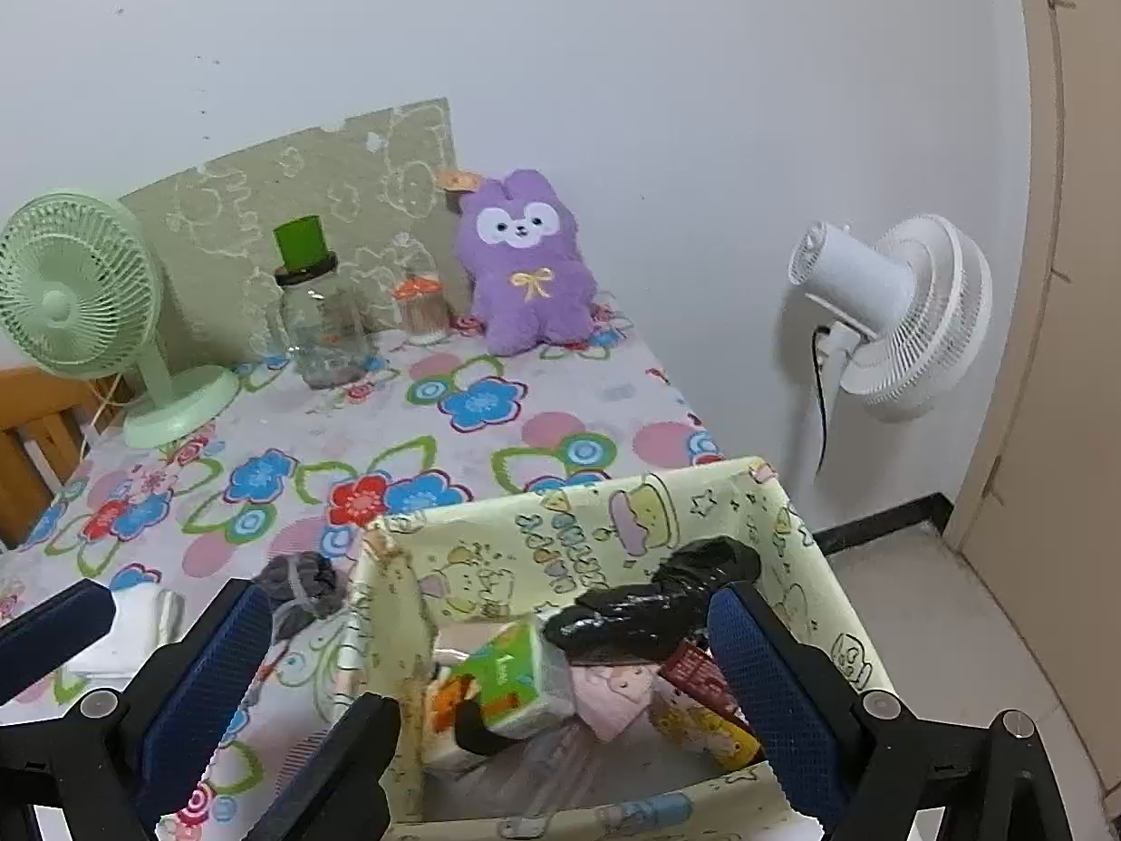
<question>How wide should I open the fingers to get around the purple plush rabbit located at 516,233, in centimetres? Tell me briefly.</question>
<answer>The purple plush rabbit located at 516,233 measures 12 centimetres across.</answer>
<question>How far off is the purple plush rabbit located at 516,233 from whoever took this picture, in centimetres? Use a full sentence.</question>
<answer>The distance between the lens and the purple plush rabbit located at 516,233 is 58 centimetres.</answer>
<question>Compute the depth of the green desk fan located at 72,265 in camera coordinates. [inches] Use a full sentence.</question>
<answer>The green desk fan located at 72,265 sits 16 inches from the camera.</answer>
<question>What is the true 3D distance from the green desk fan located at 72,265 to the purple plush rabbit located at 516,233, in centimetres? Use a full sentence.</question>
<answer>The purple plush rabbit located at 516,233 lies at a distance from the green desk fan located at 72,265 of about 47 centimetres.</answer>
